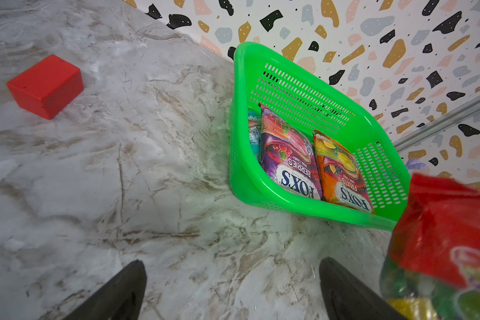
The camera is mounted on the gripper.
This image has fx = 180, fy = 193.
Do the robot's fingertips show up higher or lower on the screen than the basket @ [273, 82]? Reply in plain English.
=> In the image, the robot's fingertips appear lower than the basket @ [273, 82].
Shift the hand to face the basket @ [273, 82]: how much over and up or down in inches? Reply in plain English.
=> Relative to where the gripper currently aims, the basket @ [273, 82] lies 2.9 inches to the right and 2.7 inches up.
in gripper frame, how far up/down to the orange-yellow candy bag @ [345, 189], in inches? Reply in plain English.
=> In the gripper's own frame, the vertical correction needed to align with the orange-yellow candy bag @ [345, 189] is 3.0 inches down.
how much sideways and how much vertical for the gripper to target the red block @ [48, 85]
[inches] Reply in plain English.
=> Aiming the tool tip at the red block @ [48, 85] without moving forward requires 7.1 inches to the left and 2.9 inches up.
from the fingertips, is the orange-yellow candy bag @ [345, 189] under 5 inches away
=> no
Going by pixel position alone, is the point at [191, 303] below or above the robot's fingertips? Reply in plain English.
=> The point at [191, 303] appears below the robot's fingertips in the picture.
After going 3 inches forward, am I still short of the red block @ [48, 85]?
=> yes
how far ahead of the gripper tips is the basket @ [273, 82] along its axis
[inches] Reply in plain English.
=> Along the tool axis, the basket @ [273, 82] sits beyond the tool tip by 11.4 inches.
